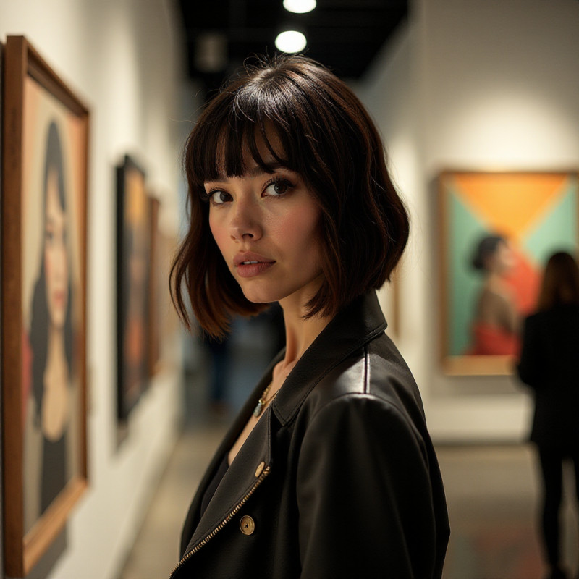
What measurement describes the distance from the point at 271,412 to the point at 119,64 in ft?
9.51

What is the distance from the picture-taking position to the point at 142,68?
4.37m

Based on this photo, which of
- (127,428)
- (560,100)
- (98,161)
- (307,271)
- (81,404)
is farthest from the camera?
(560,100)

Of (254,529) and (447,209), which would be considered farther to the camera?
(447,209)

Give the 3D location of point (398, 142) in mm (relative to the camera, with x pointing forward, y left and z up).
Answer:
(7434, -1228, 1652)

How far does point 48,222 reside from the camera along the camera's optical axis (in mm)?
1885

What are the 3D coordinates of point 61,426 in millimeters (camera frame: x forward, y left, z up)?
(2027, 700, -422)

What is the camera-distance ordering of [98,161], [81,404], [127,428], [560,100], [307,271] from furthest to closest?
1. [560,100]
2. [127,428]
3. [98,161]
4. [81,404]
5. [307,271]

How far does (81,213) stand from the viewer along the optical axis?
229cm

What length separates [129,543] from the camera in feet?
11.9

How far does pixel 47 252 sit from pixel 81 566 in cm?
129

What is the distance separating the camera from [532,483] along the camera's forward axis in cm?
491

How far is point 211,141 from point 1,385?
85 centimetres

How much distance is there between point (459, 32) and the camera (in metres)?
5.77

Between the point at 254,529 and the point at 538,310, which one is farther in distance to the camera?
the point at 538,310

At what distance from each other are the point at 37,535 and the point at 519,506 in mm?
3529

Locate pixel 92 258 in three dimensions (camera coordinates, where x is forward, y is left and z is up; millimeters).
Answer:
(2725, 815, 130)

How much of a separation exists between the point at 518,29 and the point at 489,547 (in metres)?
4.16

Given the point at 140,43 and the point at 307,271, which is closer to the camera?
the point at 307,271

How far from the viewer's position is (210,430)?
6.76 metres

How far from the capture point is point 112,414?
3211mm

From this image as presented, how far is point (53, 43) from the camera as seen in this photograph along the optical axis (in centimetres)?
206

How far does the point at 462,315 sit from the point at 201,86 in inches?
228
